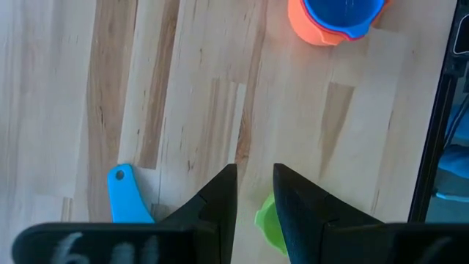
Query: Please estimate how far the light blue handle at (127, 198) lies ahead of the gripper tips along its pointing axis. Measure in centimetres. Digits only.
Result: 11.9
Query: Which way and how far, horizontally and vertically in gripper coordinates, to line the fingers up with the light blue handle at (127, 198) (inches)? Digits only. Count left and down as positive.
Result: [5.1, 3.8]
